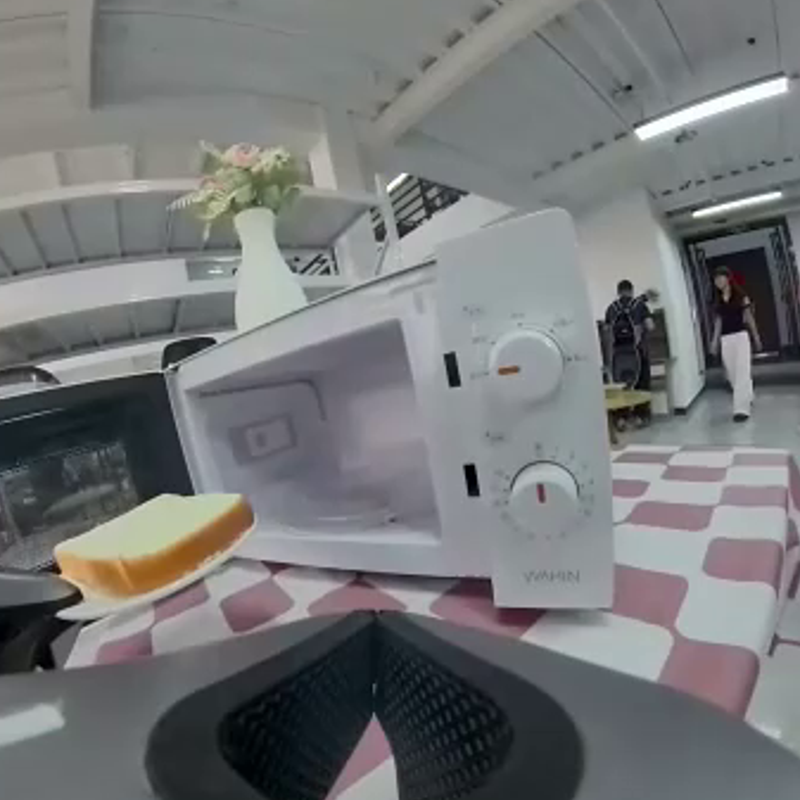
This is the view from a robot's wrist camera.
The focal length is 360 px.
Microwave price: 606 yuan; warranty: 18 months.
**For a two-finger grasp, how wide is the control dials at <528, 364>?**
about 3.9 centimetres

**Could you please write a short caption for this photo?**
A white microwave sits on a checkered tablecloth beside a slice of bread on a plate.

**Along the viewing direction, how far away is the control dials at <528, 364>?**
about 17.2 centimetres

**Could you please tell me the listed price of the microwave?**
The listed price of the microwave is 606 yuan.

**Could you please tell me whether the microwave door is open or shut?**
The microwave door is open.

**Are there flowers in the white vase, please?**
Yes, there are flowers in the white vase.

